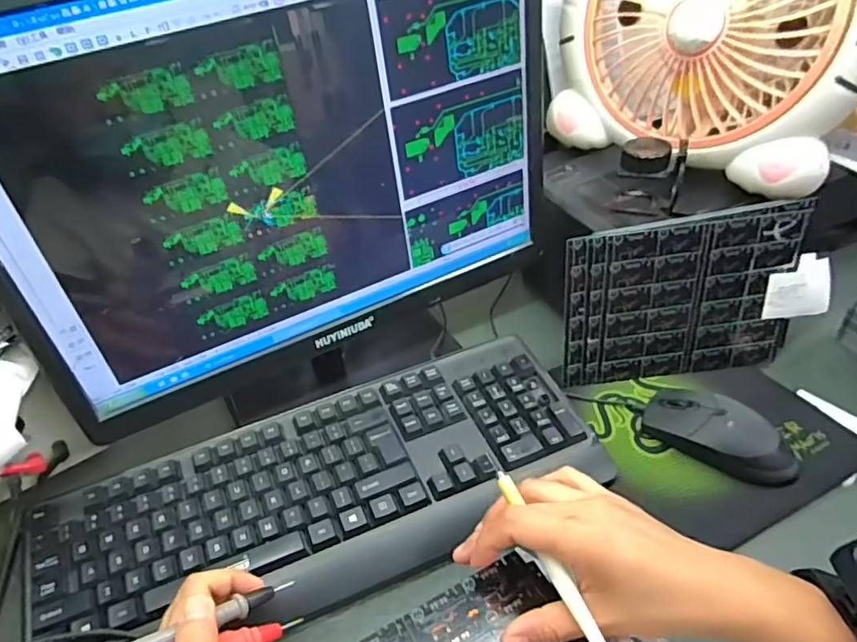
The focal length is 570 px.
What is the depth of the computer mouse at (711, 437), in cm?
46.6
